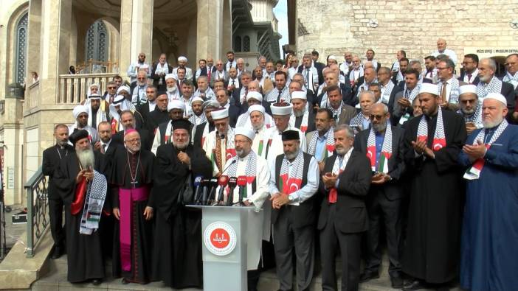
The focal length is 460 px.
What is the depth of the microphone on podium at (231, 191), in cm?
509.0
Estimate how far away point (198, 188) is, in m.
5.36
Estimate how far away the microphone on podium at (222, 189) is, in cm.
511.7
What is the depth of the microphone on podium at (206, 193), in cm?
521.9
